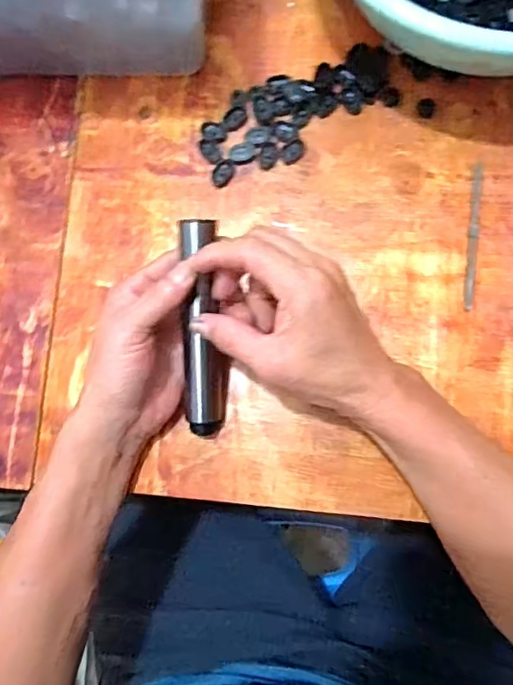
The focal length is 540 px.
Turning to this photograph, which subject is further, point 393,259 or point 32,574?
point 393,259

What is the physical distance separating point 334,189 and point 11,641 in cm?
38.7

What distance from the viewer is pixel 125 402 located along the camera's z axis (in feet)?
1.183

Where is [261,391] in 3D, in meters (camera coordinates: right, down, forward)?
(0.004, 0.037, 0.405)

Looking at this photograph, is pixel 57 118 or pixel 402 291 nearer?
pixel 402 291

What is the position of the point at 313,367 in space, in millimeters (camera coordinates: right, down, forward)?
(33, 14, 316)

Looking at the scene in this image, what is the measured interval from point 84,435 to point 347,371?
17.8 cm

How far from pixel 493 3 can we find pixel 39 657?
55.7 cm

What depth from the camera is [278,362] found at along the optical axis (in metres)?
0.315

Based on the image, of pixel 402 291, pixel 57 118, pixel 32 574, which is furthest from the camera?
pixel 57 118

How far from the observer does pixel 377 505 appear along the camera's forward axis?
38.2cm

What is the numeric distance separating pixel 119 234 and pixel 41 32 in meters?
0.153

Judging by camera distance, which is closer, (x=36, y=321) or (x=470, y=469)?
(x=470, y=469)

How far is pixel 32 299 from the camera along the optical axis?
0.436m

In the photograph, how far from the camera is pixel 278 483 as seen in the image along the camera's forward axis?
15.57 inches

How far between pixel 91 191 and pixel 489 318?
0.328m

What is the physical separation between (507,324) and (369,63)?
0.742 feet

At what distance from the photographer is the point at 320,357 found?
315mm

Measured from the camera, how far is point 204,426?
0.392 metres

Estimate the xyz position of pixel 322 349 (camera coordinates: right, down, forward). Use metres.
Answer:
(0.038, 0.004, 0.314)

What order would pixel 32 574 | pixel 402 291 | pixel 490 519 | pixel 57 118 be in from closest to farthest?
pixel 490 519, pixel 32 574, pixel 402 291, pixel 57 118

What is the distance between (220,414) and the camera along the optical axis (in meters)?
0.395

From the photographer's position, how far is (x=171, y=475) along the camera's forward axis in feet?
1.323
